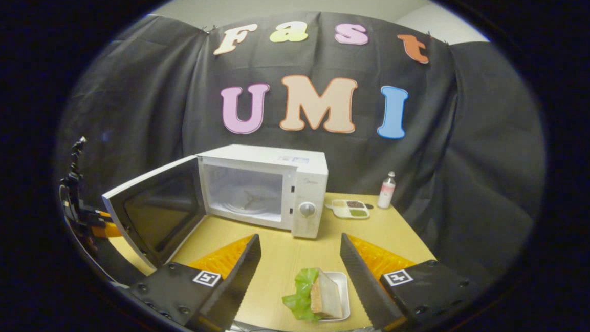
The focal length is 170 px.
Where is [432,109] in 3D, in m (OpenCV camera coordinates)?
(0.718, -0.342, 0.581)

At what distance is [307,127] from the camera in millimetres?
759

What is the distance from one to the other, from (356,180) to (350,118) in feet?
1.171

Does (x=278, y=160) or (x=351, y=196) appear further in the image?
(x=351, y=196)

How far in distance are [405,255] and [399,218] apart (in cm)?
27.4

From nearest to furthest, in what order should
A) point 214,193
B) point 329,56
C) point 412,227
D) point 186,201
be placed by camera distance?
point 186,201, point 214,193, point 329,56, point 412,227

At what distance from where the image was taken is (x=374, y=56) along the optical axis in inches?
23.09

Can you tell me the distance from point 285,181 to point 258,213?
0.174 metres

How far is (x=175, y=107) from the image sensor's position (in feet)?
2.443

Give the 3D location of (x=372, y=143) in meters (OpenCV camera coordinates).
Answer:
(0.380, -0.128, 0.729)

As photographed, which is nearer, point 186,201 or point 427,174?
point 186,201

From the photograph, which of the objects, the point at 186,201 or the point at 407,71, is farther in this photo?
the point at 407,71

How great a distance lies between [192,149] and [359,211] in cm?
103.6

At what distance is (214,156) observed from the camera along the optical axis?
46.7 cm

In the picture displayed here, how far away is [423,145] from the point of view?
2.191 feet

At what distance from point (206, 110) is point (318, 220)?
0.902 metres

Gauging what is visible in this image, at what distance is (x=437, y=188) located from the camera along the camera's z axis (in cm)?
67.5

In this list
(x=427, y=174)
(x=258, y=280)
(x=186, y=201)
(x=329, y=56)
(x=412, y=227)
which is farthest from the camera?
(x=412, y=227)

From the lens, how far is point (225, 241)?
0.410 metres

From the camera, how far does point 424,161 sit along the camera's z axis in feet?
2.283

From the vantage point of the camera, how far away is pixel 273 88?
28.77 inches

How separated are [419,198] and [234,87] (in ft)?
4.296

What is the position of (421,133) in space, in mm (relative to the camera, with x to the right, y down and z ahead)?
(656, -193, 644)
